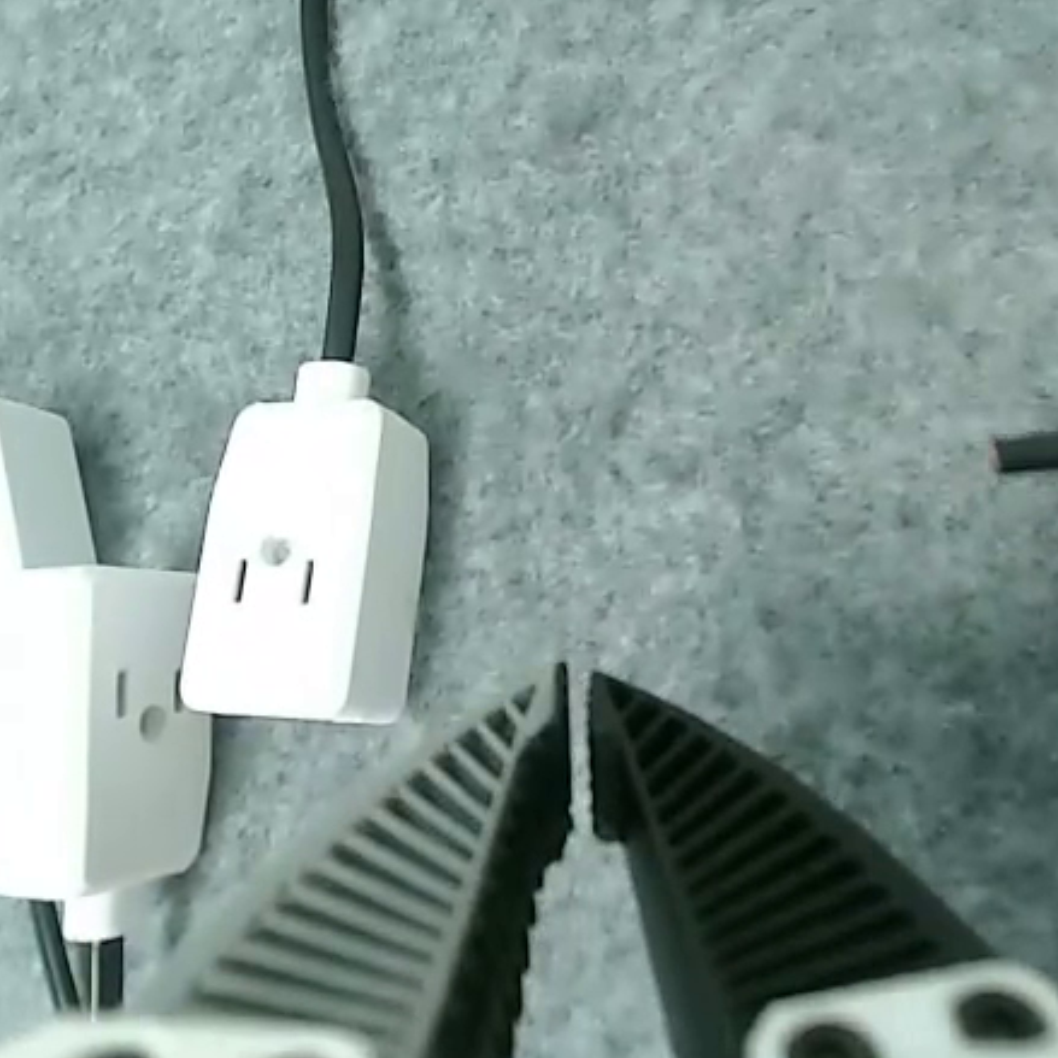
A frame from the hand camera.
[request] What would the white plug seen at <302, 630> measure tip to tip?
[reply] 5.6 centimetres
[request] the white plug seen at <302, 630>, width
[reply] 3.4 centimetres
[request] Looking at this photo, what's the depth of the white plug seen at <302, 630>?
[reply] 16.2 centimetres
